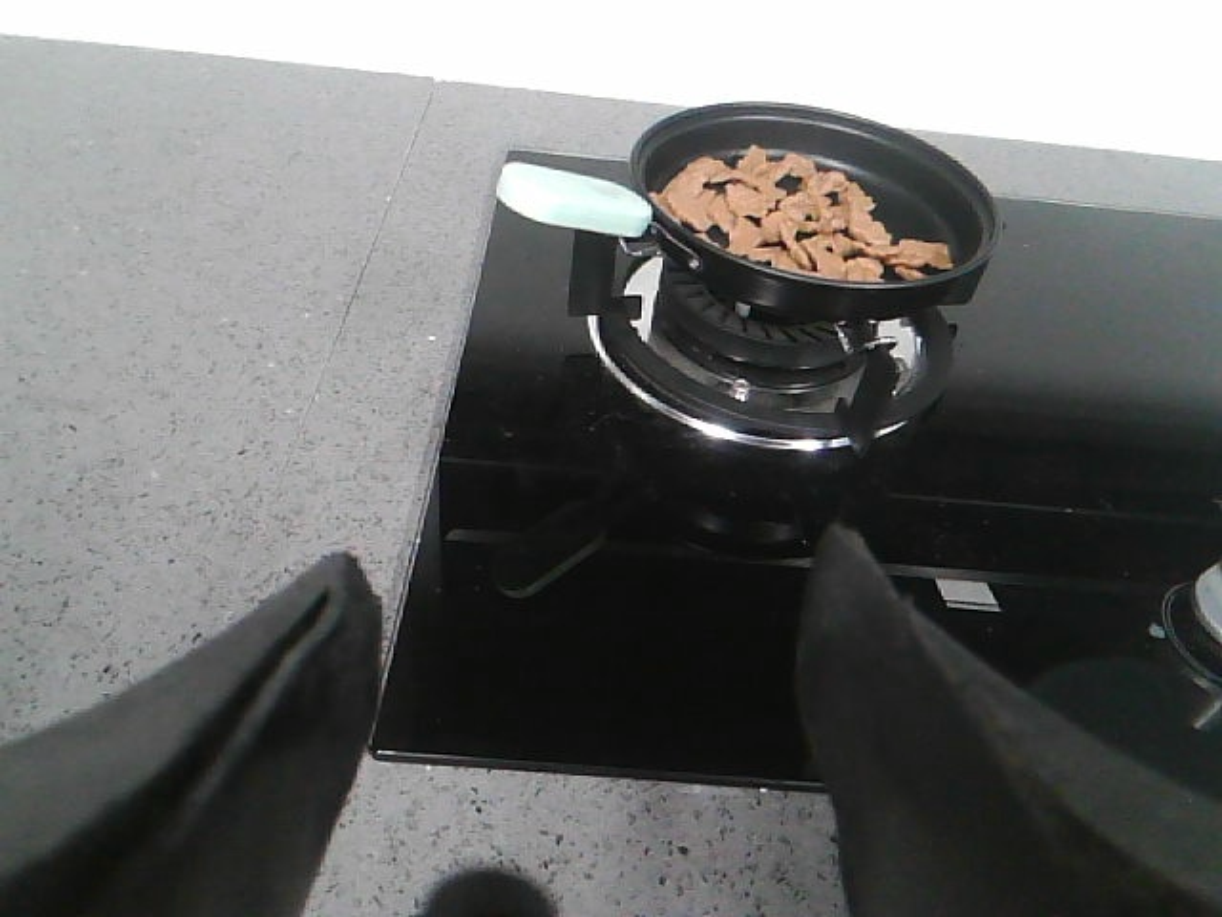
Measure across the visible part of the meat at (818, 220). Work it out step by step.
Physical size ≈ 13.0 cm
Edges: (675, 177), (951, 261)
Size in the image = √((951 − 675)² + (261 − 177)²) = 288 px
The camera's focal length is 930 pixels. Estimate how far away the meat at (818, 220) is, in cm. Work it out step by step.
Depth = focal length × physical size ÷ size in the image = 930 × 13.0 ÷ 288 = 42.0 cm
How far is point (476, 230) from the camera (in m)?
0.53
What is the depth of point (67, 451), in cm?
37.8
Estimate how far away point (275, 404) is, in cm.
41.0
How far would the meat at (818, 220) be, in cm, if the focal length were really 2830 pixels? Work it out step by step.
Depth = focal length × physical size ÷ size in the image = 2830 × 13.0 ÷ 288 = 127.7 cm
